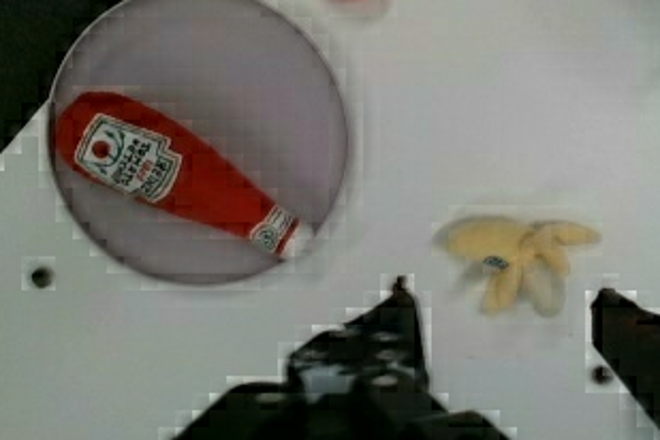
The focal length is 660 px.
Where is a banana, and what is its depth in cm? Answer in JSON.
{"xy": [515, 257], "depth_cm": 57.4}
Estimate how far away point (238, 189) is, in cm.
51.4
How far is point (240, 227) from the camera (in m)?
0.517
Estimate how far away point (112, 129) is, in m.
0.495
